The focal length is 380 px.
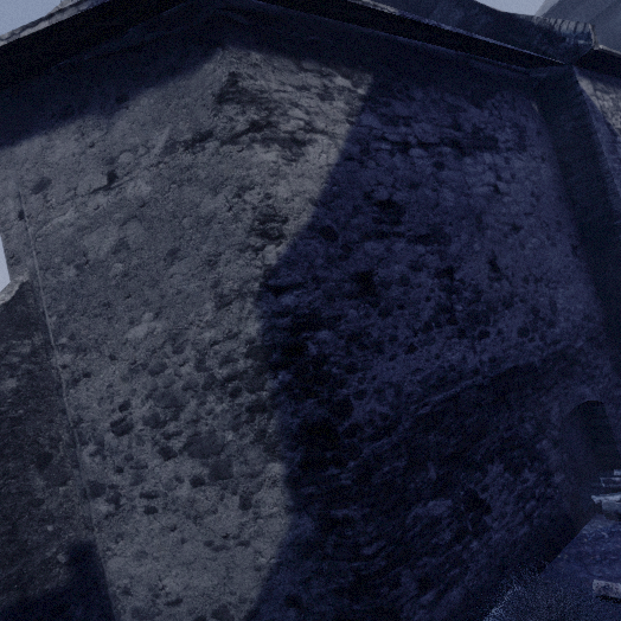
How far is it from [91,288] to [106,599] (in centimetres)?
335

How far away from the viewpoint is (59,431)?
4.34 metres

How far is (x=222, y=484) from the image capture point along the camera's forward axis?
3.87 metres

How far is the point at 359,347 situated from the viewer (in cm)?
396

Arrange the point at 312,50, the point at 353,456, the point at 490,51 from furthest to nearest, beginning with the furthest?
the point at 490,51
the point at 312,50
the point at 353,456

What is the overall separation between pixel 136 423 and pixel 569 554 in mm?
5503

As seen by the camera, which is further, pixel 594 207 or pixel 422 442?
pixel 594 207

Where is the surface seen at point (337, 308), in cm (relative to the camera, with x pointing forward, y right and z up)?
(395, 29, 1)

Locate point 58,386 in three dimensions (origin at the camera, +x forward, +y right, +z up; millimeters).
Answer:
(4400, -2815, -865)

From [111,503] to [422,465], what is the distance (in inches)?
132

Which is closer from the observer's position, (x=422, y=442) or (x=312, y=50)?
(x=422, y=442)

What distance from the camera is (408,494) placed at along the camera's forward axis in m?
3.80

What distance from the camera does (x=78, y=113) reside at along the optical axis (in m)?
4.51

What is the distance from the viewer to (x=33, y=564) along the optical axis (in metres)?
3.89

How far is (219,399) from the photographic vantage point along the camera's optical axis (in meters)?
3.92

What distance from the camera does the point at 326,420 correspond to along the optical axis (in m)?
3.65

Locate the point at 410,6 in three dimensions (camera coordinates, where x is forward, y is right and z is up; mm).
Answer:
(9180, 2441, 7322)

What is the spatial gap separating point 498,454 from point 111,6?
6.35 m

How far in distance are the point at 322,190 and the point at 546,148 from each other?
5.12m

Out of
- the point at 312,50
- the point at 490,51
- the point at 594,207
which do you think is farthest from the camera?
the point at 594,207

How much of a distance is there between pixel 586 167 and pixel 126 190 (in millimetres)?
7304

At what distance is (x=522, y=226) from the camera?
229 inches

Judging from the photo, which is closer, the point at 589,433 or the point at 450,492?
the point at 450,492
